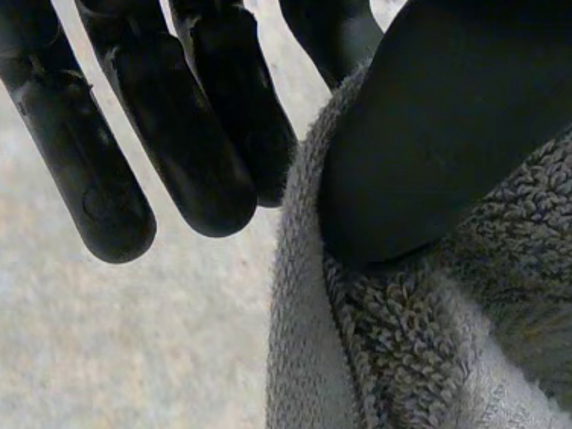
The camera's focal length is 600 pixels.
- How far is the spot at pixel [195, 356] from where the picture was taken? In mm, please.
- 658 millimetres.
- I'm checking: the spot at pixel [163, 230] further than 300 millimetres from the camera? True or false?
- True.
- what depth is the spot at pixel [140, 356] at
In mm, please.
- 647 millimetres.
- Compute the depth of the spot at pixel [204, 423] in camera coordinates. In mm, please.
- 649 millimetres.
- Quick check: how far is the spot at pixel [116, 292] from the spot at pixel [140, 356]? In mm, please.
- 75 millimetres.
